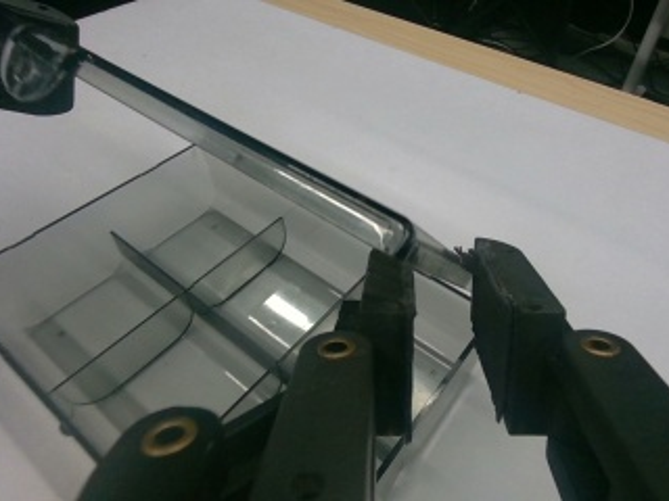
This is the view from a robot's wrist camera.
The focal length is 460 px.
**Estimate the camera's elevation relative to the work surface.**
The camera is 193 millimeters above the work surface.

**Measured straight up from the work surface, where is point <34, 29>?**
Relative to the work surface, the height of point <34, 29> is 118 millimeters.

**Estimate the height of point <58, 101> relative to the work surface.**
Relative to the work surface, the height of point <58, 101> is 103 millimeters.

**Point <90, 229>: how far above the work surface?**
Relative to the work surface, the height of point <90, 229> is 33 millimeters.

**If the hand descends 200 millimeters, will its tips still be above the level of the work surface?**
no

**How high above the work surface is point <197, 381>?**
Point <197, 381> is 0 millimeters above the work surface.

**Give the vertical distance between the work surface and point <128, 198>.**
Measured up from the work surface, point <128, 198> is at 38 millimeters.

